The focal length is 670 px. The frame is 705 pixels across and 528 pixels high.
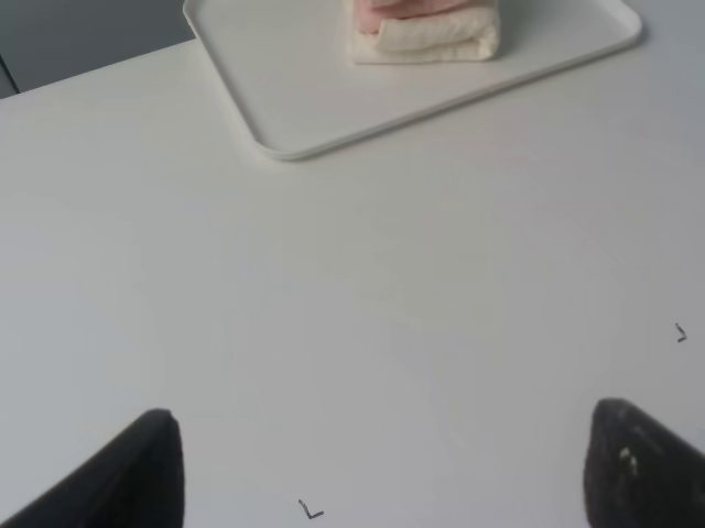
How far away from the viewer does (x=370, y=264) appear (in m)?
0.473

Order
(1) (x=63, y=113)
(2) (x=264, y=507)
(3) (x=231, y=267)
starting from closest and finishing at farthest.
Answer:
1. (2) (x=264, y=507)
2. (3) (x=231, y=267)
3. (1) (x=63, y=113)

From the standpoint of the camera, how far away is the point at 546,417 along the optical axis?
1.299ft

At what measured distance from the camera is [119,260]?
0.487 m

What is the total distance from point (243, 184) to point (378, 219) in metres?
0.113

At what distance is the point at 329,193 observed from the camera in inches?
20.49

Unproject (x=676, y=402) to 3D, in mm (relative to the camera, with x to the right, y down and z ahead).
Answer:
(192, 83, 398)

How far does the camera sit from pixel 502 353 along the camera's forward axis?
0.423 m

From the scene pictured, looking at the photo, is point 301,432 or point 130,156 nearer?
point 301,432

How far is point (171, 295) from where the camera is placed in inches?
18.27

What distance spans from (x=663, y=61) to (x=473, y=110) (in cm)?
18.4

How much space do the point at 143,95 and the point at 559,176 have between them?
368 millimetres

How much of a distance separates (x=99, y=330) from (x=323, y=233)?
0.548 feet

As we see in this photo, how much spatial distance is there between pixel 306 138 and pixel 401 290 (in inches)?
6.89

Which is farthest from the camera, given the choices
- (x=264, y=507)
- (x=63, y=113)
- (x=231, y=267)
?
(x=63, y=113)

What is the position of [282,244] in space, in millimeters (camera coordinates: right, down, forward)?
(-50, -12, 489)

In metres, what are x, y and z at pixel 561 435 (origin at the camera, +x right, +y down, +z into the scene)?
(0.121, 0.100, 0.389)

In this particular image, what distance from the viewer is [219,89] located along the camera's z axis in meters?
0.609

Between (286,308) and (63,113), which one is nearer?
(286,308)

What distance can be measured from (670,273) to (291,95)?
1.115ft

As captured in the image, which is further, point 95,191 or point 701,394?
point 95,191

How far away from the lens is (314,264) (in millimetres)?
475

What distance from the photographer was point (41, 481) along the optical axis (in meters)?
0.384
